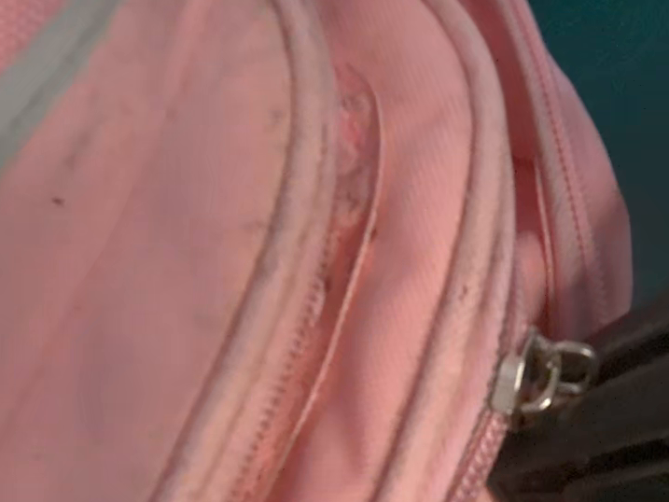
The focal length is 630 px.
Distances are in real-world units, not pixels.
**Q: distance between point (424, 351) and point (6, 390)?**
Straight line: 2.2 inches.

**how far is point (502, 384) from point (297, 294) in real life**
It comes to 1.3 inches.

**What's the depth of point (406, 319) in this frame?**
Maybe 3.7 inches.

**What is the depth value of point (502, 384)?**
It's roughly 3.6 inches from the lens.

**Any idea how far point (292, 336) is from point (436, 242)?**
Roughly 1.0 inches in a straight line.

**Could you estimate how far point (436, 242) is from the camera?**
I'd say 3.8 inches.

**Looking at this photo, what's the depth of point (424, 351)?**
Roughly 3.7 inches.

